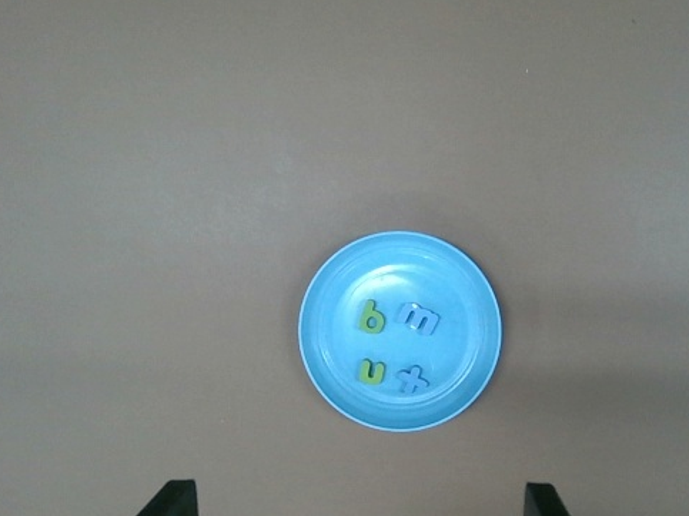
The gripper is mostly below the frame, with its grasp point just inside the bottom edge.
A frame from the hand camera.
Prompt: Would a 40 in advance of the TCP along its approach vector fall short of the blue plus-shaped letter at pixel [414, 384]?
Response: no

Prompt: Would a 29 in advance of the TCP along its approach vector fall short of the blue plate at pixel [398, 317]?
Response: no

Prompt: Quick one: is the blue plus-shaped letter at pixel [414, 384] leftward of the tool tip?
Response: no

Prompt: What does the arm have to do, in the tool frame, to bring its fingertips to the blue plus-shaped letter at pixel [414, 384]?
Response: right 1.1 in, then down 2.1 in, then forward 15.7 in

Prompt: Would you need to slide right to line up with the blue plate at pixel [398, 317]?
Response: yes

